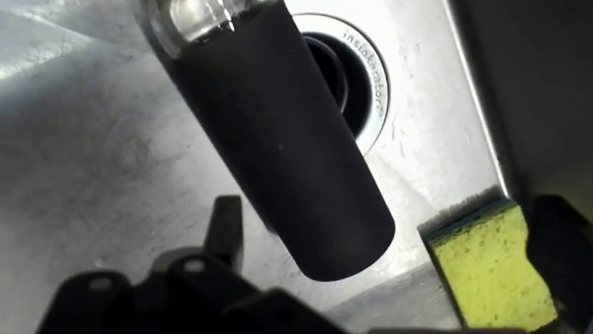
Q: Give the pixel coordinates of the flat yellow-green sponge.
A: [494, 269]
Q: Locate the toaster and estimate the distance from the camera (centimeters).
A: I don't see any toaster in this image.
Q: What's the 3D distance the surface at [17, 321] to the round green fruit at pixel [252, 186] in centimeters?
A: I'd need a view that shows the round green fruit, and this one doesn't.
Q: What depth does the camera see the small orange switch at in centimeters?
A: I don't see any small orange switch in this image.
